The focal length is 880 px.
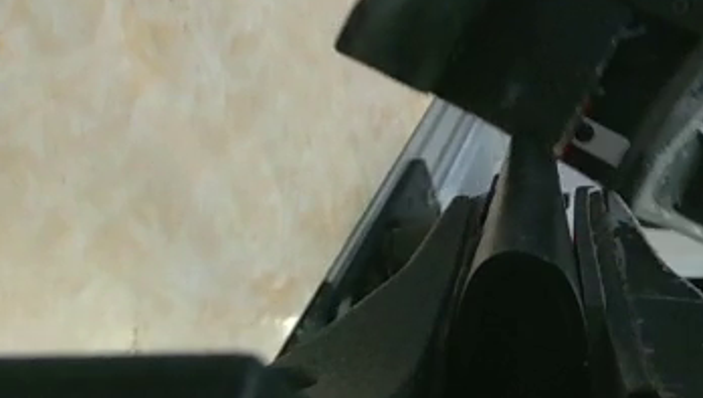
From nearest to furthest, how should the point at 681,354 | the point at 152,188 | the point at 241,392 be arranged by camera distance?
1. the point at 241,392
2. the point at 681,354
3. the point at 152,188

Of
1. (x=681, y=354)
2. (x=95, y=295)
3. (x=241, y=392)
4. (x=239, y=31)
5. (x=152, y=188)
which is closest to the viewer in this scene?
(x=241, y=392)

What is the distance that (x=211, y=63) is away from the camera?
1.715 ft

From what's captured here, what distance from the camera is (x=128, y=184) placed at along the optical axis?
462mm

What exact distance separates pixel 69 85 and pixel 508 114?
24.9cm

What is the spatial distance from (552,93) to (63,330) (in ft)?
0.88

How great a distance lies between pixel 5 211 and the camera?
1.310 ft

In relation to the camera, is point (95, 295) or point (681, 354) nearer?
point (681, 354)

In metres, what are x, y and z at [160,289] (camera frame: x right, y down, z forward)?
(-0.093, 0.044, 0.481)

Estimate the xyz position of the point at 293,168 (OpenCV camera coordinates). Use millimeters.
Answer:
(-35, -21, 595)

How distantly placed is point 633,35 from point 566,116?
0.03 metres

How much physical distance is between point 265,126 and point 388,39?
0.37m

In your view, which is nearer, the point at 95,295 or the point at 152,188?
the point at 95,295

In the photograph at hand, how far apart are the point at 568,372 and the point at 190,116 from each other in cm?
42.8

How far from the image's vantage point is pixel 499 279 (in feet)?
0.32

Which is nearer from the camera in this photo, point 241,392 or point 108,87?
point 241,392

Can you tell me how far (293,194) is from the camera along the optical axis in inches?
23.41

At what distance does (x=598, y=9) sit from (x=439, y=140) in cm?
57.3

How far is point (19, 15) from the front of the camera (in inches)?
15.98

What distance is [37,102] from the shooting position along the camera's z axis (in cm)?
41.5

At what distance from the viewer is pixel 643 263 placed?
0.11 meters

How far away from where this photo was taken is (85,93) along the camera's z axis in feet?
1.44

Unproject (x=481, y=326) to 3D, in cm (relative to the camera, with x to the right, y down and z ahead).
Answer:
(1.4, 1.4, 9.7)
